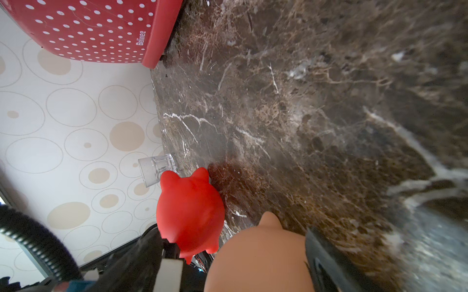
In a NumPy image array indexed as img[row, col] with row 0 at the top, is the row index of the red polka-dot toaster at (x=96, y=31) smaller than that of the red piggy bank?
Yes
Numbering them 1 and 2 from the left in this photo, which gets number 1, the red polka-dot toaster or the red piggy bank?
The red polka-dot toaster
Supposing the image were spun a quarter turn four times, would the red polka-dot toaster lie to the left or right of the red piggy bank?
Left
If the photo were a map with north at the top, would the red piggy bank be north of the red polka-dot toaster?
No
